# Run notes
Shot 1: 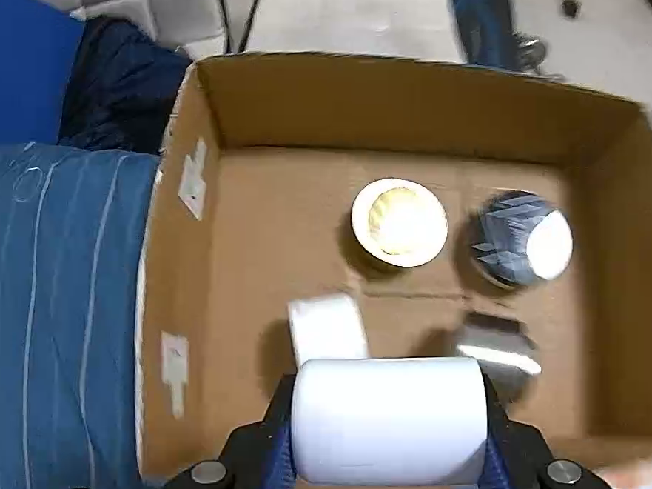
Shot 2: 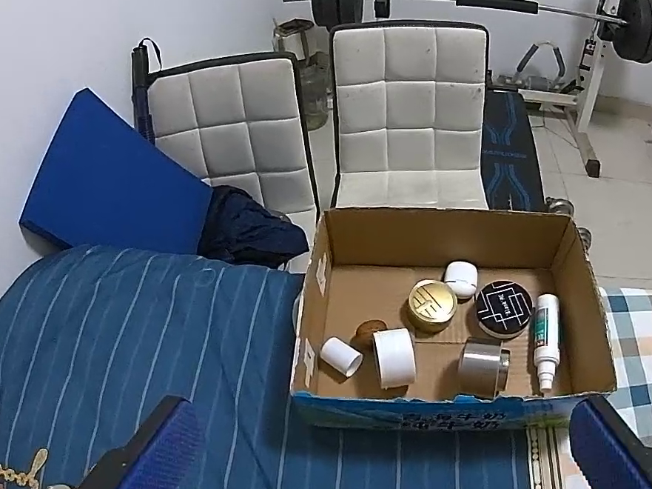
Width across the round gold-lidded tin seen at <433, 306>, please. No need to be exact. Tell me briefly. About 6 cm, judging by the image.
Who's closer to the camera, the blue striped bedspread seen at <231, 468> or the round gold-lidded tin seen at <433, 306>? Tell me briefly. The blue striped bedspread is the nearer one.
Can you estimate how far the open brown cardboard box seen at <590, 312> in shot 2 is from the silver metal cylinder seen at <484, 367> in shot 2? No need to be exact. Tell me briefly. ~14 cm
